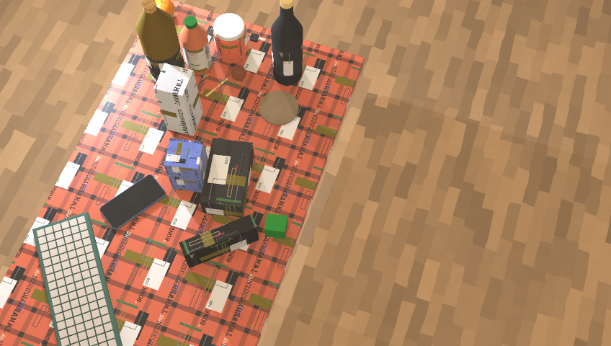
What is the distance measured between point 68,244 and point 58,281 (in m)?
0.090

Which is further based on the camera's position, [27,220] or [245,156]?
[27,220]

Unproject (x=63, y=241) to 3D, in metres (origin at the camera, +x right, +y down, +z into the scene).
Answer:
(-0.557, 0.158, 1.614)

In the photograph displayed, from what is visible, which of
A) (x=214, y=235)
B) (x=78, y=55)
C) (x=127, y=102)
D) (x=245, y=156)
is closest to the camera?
(x=214, y=235)

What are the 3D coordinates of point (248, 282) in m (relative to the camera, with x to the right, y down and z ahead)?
(-0.129, 0.248, 1.598)

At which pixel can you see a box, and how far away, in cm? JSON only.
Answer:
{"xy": [179, 99], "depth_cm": 159.6}

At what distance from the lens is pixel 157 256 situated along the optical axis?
162.0cm

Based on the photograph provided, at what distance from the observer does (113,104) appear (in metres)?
1.788

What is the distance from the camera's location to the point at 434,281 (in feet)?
7.874

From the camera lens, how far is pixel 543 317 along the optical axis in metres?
2.353

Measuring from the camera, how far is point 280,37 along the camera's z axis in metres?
1.645

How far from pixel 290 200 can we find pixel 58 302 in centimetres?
57.1

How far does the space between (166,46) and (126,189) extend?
1.162 feet

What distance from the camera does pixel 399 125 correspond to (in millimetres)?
2654

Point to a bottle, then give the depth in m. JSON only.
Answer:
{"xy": [287, 45], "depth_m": 1.661}

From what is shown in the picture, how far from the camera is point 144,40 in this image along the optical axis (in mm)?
1598

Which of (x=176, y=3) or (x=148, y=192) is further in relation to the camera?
(x=176, y=3)

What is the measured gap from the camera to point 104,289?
5.157ft

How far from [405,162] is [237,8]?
95.0cm
